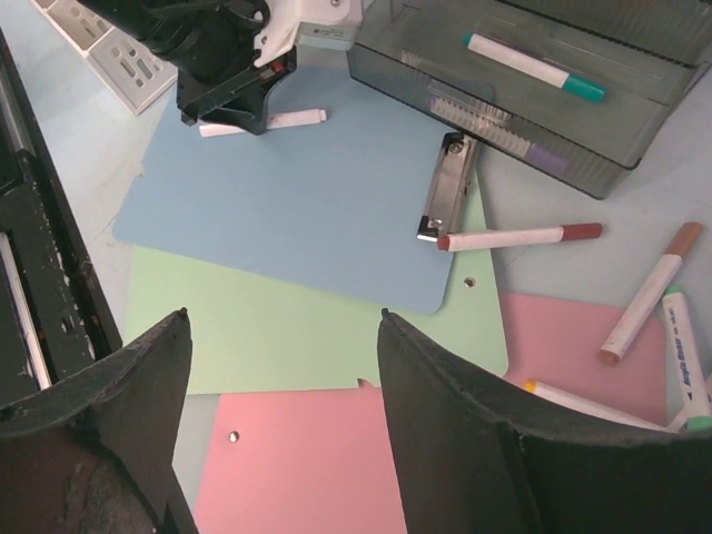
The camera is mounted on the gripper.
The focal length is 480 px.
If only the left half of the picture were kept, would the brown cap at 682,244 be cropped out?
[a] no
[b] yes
b
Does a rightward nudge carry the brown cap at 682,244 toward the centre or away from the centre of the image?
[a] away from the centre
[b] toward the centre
a
